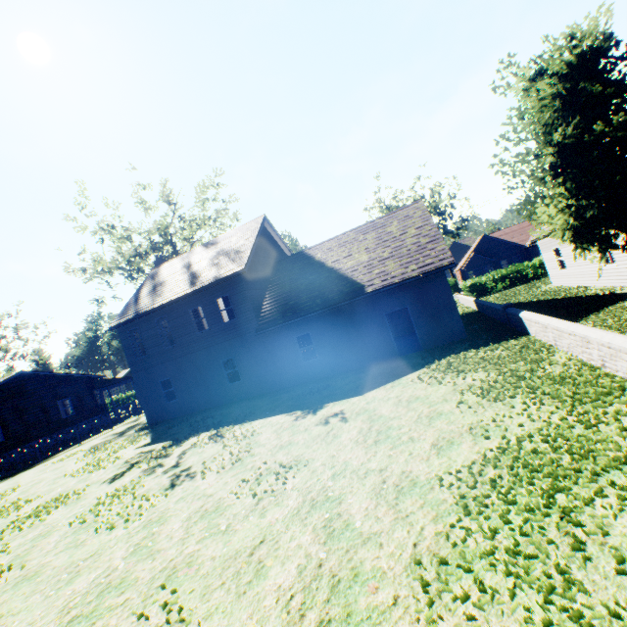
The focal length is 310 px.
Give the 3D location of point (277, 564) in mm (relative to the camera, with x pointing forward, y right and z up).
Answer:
(4234, -483, -3394)

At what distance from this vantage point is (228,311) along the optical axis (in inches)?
732

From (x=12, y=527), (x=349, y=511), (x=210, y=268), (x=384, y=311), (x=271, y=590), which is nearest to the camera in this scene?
(x=271, y=590)

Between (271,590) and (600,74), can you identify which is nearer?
(271,590)

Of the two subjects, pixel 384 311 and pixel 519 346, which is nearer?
pixel 519 346

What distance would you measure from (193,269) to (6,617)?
1813 cm

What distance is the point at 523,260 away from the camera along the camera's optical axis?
5238 centimetres

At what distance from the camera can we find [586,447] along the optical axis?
14.7 feet

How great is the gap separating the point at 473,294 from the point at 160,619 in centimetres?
3352

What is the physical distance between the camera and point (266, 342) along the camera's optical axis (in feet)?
57.3

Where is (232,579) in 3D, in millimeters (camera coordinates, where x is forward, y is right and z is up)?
(4246, -1095, -3603)

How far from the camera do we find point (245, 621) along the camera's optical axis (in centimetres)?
353

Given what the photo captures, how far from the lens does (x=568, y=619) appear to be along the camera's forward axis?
254 cm

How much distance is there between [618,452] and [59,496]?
15.1 meters

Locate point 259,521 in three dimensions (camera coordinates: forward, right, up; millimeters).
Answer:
(5387, -934, -3577)

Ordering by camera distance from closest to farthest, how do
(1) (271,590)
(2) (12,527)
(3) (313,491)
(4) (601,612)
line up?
1. (4) (601,612)
2. (1) (271,590)
3. (3) (313,491)
4. (2) (12,527)

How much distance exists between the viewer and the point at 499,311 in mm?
14789

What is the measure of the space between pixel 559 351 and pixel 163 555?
410 inches

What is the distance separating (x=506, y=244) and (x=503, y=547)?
60.0m

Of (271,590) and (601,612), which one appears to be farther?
(271,590)

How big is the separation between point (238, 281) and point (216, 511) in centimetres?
1305

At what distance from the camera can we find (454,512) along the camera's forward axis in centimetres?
409

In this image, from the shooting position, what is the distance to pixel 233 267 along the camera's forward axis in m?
18.0
